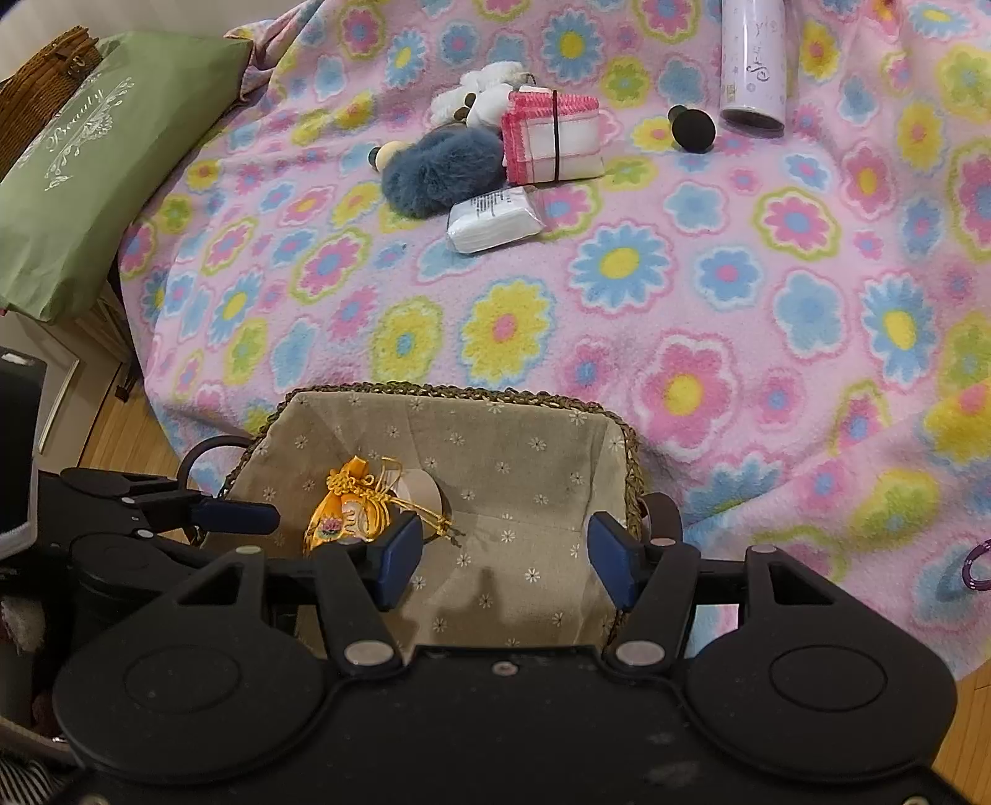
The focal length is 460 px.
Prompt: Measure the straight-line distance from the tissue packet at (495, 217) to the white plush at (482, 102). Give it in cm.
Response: approx 15.2 cm

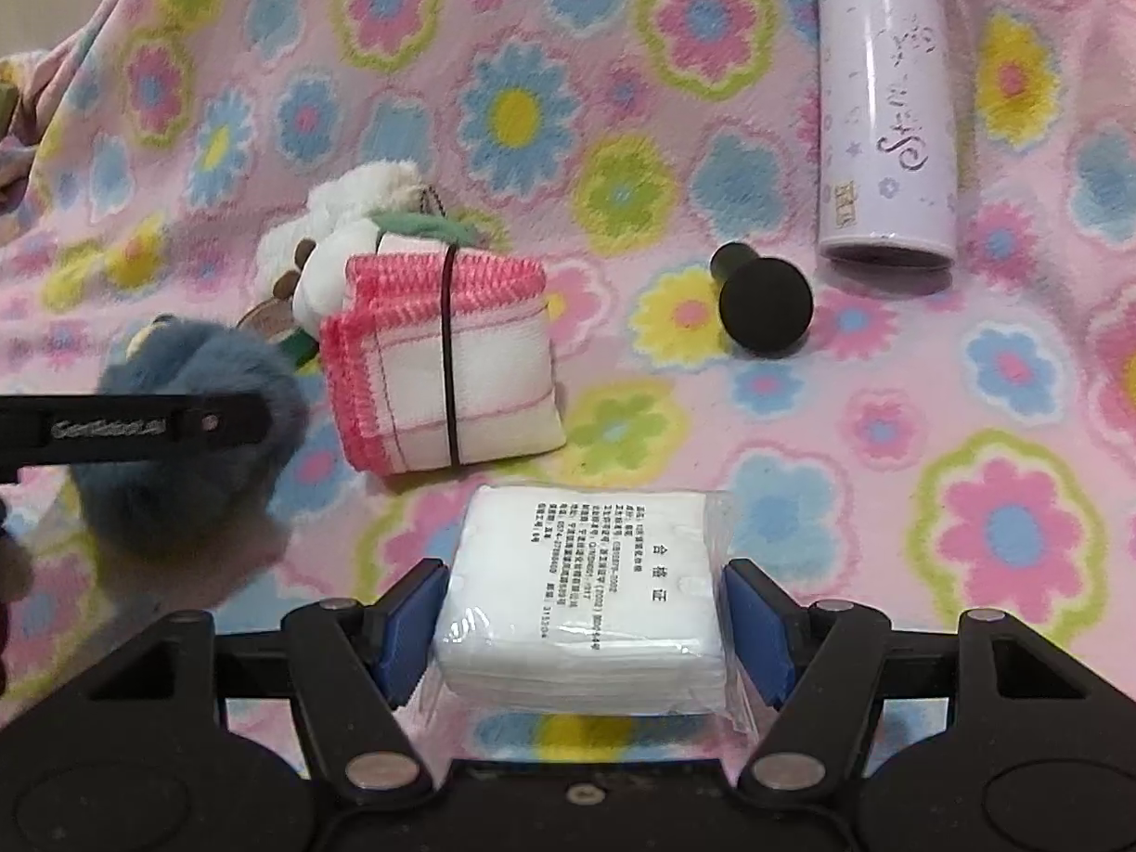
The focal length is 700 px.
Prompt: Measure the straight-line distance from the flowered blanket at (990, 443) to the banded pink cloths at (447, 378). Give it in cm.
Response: approx 18.4 cm

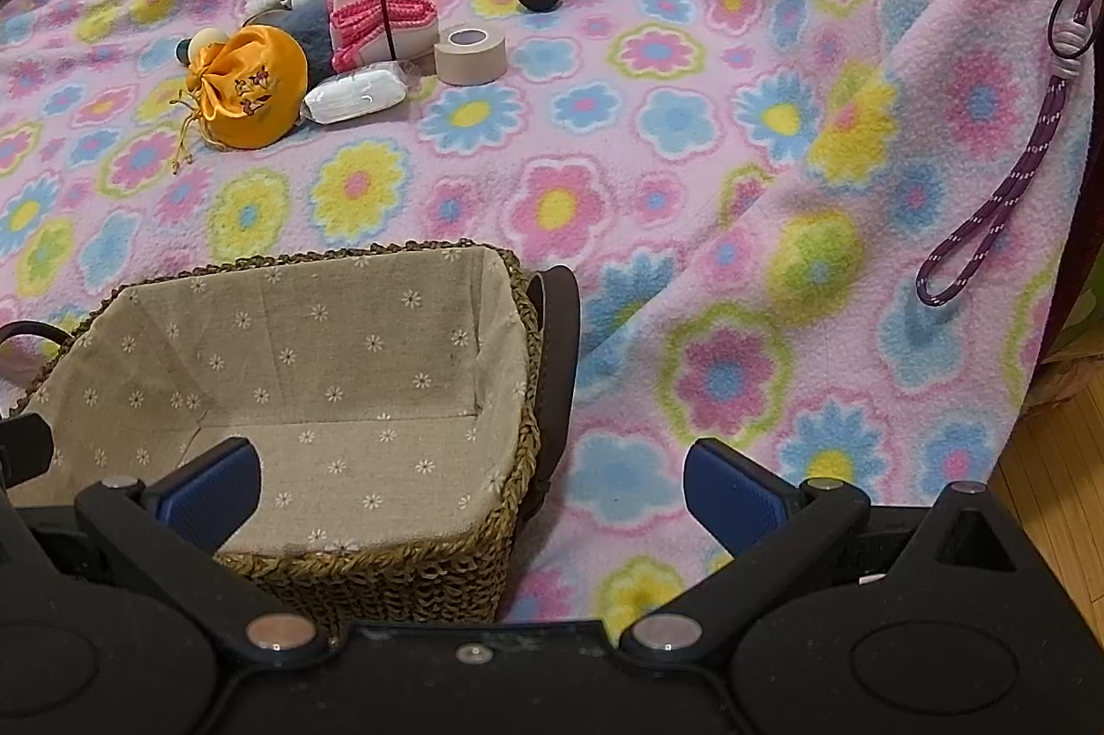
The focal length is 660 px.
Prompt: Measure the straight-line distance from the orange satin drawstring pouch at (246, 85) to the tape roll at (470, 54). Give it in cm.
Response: approx 14.3 cm

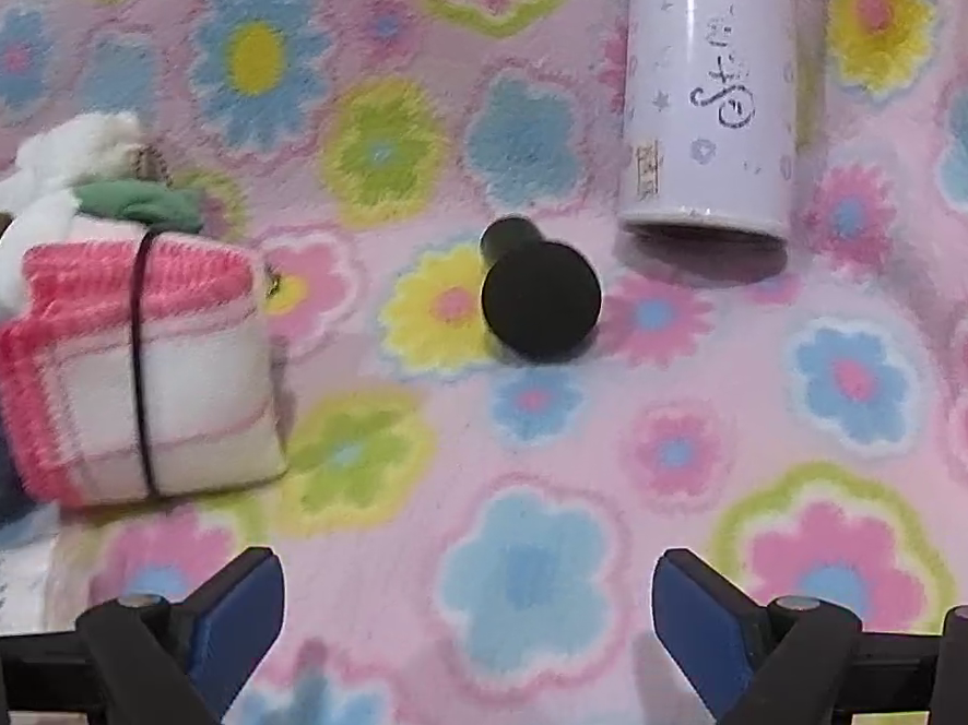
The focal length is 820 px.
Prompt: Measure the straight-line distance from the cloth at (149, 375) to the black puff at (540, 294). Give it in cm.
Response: approx 12.0 cm

